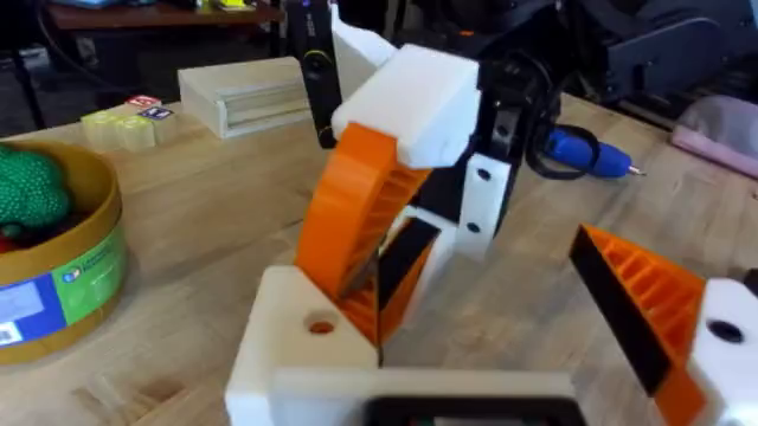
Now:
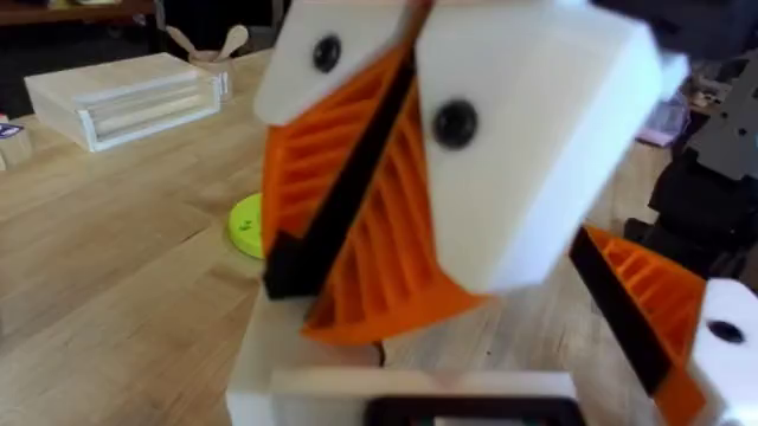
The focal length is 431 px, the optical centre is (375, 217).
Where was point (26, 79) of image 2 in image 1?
[179, 72]
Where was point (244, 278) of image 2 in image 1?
hidden
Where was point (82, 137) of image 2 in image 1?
[215, 125]
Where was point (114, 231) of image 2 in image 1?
[234, 208]
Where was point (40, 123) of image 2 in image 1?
[184, 110]
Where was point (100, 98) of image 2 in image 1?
[236, 92]
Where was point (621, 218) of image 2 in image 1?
[744, 268]
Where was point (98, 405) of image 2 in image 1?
[208, 355]
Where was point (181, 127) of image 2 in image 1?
[298, 124]
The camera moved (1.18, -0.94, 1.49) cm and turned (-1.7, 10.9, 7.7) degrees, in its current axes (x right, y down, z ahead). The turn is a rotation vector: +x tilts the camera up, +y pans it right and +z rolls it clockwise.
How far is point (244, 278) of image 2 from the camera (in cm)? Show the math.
Same point in image 1: hidden, so can't triangulate
Estimated depth ≈ 38.3 cm
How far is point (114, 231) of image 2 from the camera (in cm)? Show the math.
Same point in image 1: (234, 208)
Lens distortion: small
Corrected for the turn = (234, 208) rotated by (1.7, -10.9, -7.7) degrees = (135, 220)
Disparity in x = 135 - 114 = 21 px
Pixels from centre = 135 - 375 = -240 px
Depth = (focal length · move right - pixels from centre · move ahead) / disparity = (431 · 1.18 - (-240) · 1.49) / 21 = (508.58 - (-357.6)) / 21 = 866.18 / 21 = 41.2 cm
